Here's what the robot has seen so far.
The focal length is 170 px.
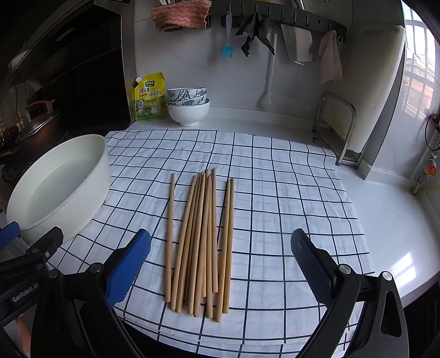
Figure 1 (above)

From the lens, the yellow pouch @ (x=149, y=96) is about 54.1 cm away.
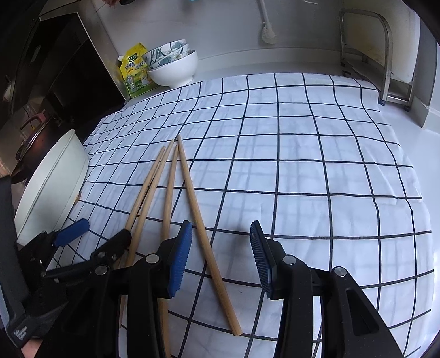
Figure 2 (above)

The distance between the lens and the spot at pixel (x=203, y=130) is 23.1 cm.
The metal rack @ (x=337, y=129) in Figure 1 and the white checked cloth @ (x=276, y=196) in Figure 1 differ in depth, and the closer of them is the white checked cloth.
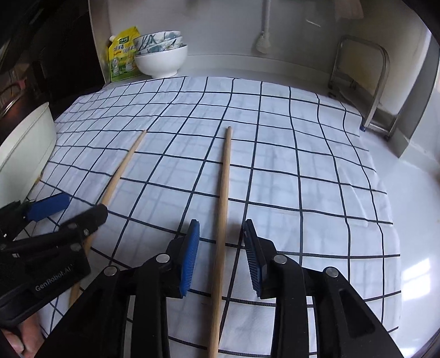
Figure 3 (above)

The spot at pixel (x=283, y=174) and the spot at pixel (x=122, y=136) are 20.4 cm apart.
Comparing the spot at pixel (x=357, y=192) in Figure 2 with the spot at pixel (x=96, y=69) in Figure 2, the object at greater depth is the spot at pixel (x=96, y=69) in Figure 2.
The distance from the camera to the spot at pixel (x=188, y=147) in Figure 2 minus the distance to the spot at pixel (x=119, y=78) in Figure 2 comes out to -22.2 cm.
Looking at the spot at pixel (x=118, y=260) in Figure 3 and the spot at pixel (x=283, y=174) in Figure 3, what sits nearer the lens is the spot at pixel (x=118, y=260) in Figure 3.
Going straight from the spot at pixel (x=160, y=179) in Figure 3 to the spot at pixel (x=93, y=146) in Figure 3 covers 13.9 cm.
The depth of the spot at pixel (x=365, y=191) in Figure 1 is 31.5 cm.
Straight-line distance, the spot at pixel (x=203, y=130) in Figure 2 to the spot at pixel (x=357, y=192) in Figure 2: 19.7 cm.
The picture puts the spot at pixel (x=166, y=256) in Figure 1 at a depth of 20.6 cm.
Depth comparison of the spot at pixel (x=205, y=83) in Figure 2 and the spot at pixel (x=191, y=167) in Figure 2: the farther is the spot at pixel (x=205, y=83) in Figure 2.
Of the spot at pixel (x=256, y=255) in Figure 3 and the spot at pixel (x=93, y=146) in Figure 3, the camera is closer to the spot at pixel (x=256, y=255) in Figure 3.
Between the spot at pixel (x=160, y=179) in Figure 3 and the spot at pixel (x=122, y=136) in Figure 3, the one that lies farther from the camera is the spot at pixel (x=122, y=136) in Figure 3.
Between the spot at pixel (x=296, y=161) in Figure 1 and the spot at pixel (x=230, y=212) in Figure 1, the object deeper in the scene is the spot at pixel (x=296, y=161) in Figure 1.
